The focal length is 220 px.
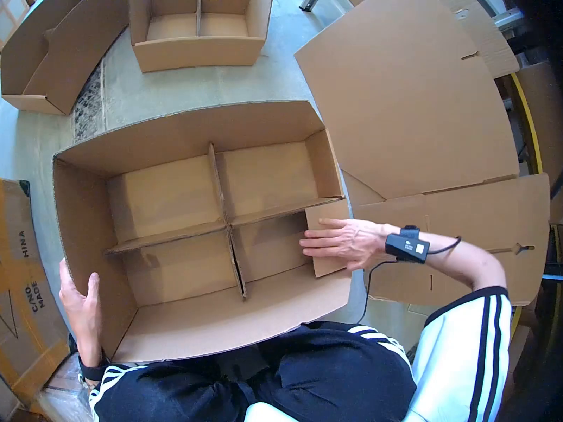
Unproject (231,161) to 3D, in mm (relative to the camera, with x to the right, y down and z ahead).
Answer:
(-107, -109, 456)

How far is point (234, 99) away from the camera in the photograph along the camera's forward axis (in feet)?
1.580

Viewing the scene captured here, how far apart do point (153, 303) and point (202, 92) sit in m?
0.513

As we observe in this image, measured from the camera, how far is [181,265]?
415 mm

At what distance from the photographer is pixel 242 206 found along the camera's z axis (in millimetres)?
461

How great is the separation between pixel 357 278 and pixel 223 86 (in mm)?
664

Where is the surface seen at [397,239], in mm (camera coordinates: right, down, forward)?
(175, 42, 290)

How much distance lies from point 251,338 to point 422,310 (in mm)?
903

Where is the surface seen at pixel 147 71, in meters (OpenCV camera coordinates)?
(-0.334, -0.366, 0.390)

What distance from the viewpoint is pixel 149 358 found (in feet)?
0.696

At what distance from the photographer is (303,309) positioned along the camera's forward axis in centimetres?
33.0

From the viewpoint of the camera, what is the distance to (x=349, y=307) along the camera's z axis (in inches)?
23.67

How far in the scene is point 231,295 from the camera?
0.412 meters

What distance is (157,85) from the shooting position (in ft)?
1.325

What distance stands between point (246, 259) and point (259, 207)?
0.390 ft

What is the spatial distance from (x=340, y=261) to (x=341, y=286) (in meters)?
0.052

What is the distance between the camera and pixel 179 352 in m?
0.234

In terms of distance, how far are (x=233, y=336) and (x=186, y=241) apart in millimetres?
231
